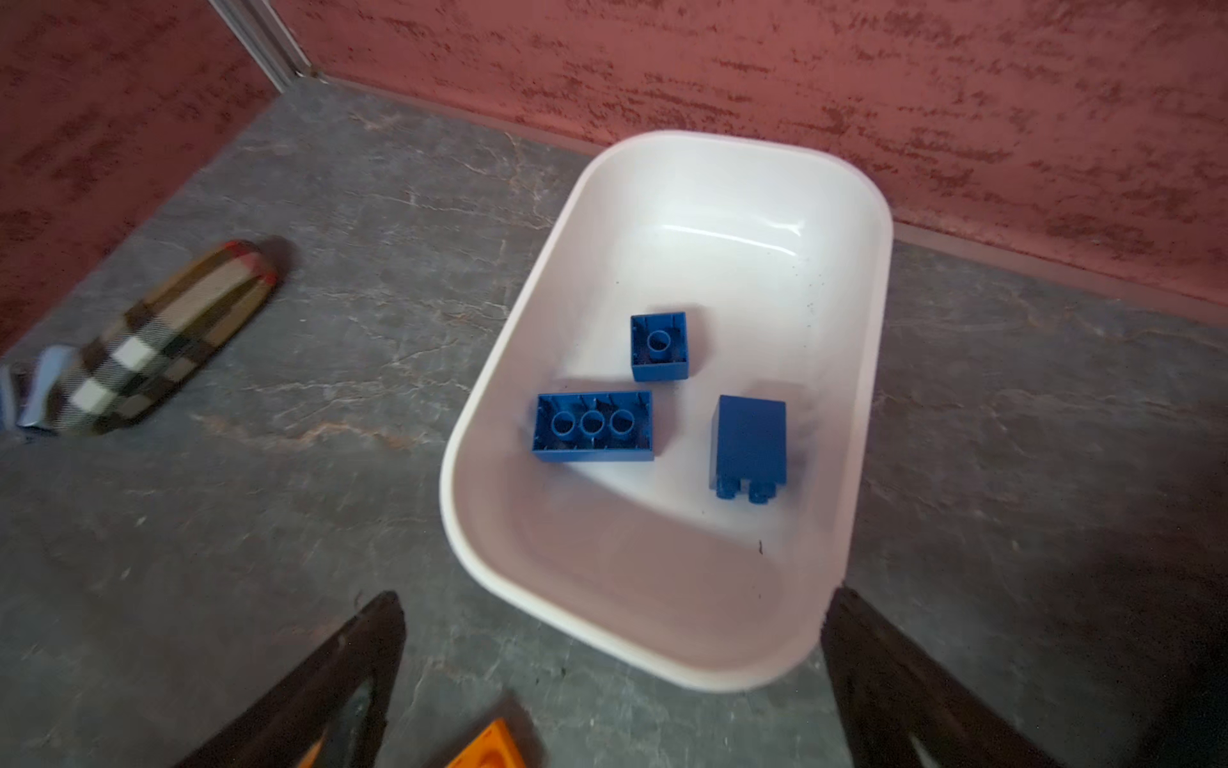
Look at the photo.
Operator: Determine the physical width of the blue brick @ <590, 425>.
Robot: around 35mm
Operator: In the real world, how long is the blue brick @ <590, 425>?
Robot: around 63mm
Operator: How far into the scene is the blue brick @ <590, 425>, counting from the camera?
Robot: around 234mm
